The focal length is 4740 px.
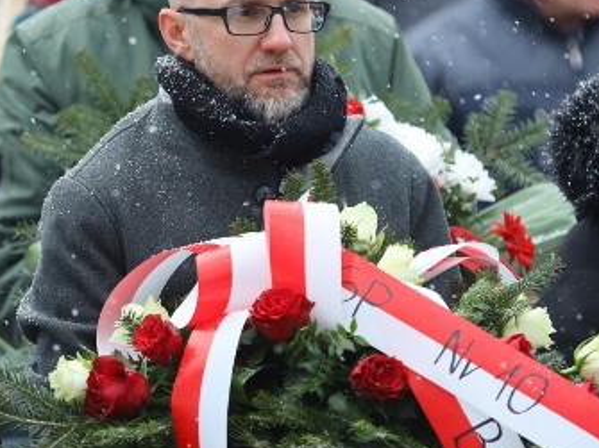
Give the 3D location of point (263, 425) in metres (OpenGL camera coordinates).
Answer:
(-0.06, -0.35, -8.12)

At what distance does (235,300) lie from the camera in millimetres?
8305

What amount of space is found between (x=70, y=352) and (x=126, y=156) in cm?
42

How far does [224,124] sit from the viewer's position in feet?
28.8

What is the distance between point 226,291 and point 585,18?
5.79 meters

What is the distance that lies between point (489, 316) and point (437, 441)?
1.26 ft

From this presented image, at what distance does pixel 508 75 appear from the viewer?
44.6 ft

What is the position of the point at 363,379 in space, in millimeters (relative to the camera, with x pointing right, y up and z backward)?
(110, -265, -8083)

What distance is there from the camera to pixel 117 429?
8082 millimetres

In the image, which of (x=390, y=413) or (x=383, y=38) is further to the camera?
(x=383, y=38)

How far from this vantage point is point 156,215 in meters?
8.84

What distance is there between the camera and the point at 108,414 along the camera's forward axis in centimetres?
815

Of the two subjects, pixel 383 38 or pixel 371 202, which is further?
pixel 383 38

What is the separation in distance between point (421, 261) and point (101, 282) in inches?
25.7

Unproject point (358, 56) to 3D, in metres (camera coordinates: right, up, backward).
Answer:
(0.13, 0.38, -10.68)

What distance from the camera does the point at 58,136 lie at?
34.0 ft

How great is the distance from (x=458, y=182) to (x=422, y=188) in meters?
0.95

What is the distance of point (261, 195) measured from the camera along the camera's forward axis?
8910 mm

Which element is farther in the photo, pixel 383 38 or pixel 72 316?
pixel 383 38

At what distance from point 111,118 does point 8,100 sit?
0.61 m

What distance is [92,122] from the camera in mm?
10163
